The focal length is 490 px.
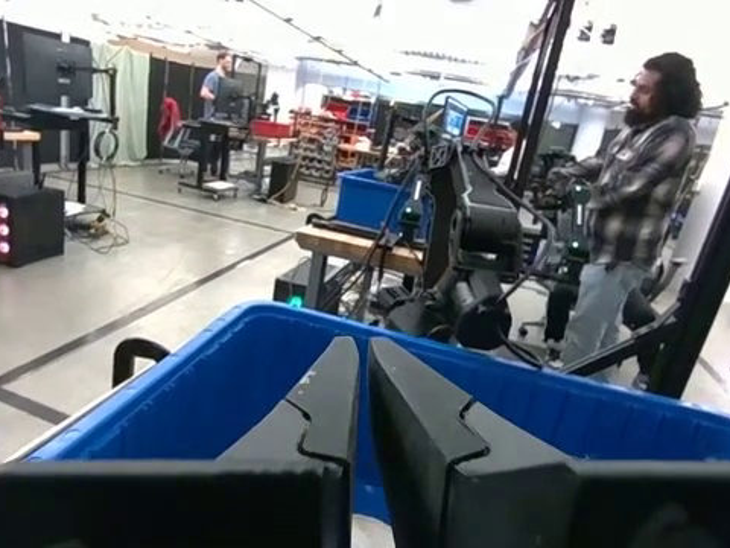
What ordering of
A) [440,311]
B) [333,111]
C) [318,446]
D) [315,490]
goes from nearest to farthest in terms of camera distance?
[315,490] → [318,446] → [440,311] → [333,111]

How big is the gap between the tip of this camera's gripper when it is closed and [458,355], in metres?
0.473

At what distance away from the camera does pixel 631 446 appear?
0.542 m

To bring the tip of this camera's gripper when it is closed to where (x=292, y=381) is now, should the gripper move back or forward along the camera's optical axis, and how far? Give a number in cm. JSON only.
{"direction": "forward", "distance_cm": 49.6}

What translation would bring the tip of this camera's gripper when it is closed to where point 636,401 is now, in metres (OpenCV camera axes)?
(0.283, 0.114, 0.427)

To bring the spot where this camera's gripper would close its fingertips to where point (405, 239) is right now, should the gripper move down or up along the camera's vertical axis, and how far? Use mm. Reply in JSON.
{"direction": "up", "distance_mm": 151}

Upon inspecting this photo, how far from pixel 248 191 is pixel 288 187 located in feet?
2.395

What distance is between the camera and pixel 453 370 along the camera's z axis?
56.2cm

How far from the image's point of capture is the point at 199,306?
317.9cm

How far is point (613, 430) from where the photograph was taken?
0.542 metres

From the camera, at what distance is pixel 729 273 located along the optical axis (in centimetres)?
67.2

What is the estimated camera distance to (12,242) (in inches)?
123.60

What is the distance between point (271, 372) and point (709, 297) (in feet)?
1.907

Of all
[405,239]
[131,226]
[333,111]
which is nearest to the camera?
[405,239]

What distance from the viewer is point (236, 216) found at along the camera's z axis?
5458 millimetres

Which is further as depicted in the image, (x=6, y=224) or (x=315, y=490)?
(x=6, y=224)

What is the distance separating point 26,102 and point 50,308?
1.858 meters

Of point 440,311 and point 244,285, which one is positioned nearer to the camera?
point 440,311

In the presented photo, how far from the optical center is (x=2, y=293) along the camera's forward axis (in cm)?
282.6

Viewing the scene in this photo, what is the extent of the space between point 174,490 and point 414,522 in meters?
0.050

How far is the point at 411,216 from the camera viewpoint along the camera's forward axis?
188.3 cm

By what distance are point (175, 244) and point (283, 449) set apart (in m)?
4.550

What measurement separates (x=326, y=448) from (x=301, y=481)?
0.087 feet

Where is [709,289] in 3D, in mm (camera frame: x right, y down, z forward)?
(450, 21, 679)

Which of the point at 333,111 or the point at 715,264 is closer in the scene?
the point at 715,264

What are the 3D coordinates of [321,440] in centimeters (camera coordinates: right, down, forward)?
(-0.6, 2.1, 6.2)

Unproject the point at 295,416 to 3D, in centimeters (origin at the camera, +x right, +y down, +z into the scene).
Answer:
(-1.0, 2.0, 6.9)
